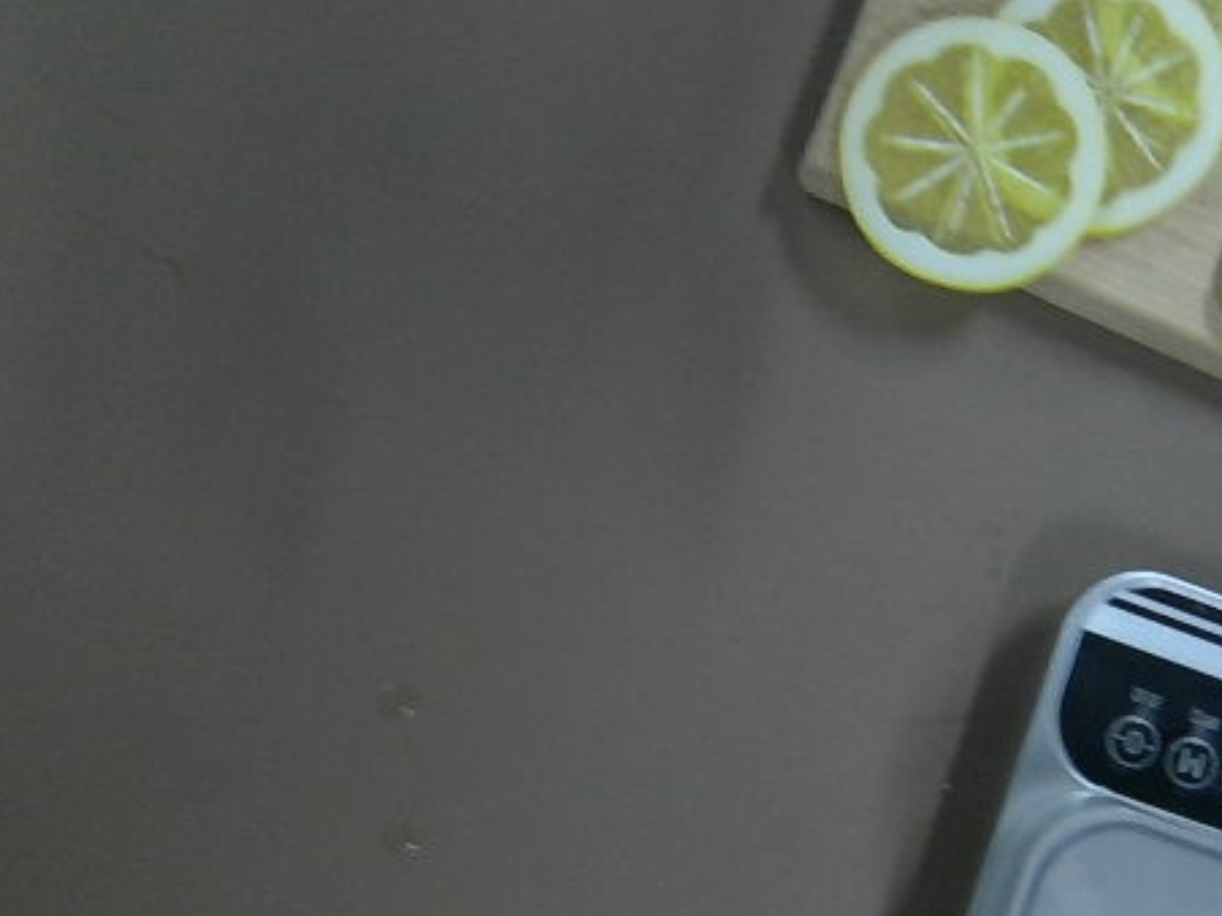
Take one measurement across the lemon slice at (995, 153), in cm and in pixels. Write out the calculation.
Real size: about 5.8 cm
Edges: (841, 153), (1104, 153)
Size in pixels = 1104 - 841 = 263 px
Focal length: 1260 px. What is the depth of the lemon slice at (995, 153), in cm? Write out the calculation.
Distance from the camera = focal length * real size / size in pixels = 1260 * 5.8 / 263 = 27.8 cm
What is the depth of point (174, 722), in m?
0.294
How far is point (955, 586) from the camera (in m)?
0.307
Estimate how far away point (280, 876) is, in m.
0.297
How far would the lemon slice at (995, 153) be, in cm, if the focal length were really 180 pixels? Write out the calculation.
Distance from the camera = focal length * real size / size in pixels = 180 * 5.8 / 263 = 4.0 cm
